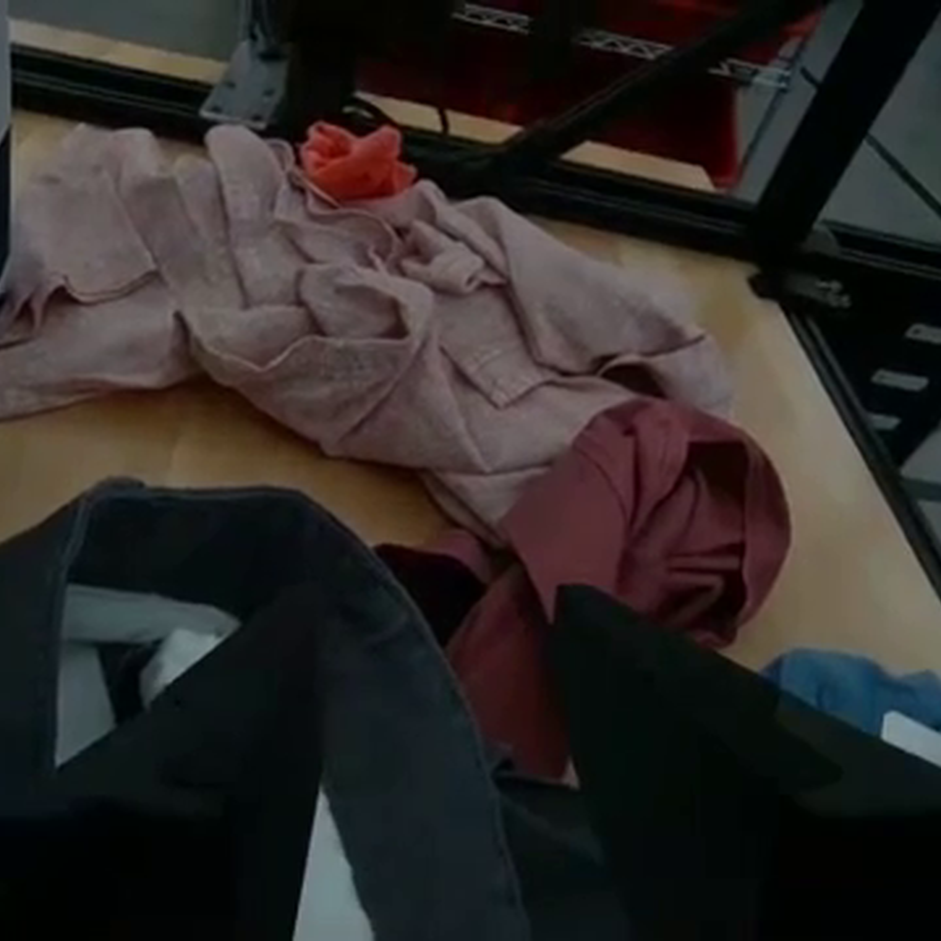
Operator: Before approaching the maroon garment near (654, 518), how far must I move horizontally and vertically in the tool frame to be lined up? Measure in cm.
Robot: It's 10.5 cm to the right and 7.6 cm down in the gripper's frame.
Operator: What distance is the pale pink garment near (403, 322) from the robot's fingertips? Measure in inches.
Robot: 11.1 in away.
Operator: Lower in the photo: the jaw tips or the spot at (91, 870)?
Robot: In the photo, the spot at (91, 870) appears lower than the jaw tips.
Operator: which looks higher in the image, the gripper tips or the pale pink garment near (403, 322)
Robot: In the image, the pale pink garment near (403, 322) appears higher than the gripper tips.
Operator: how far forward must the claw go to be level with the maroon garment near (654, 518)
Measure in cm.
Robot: 21.9 cm along the approach axis.
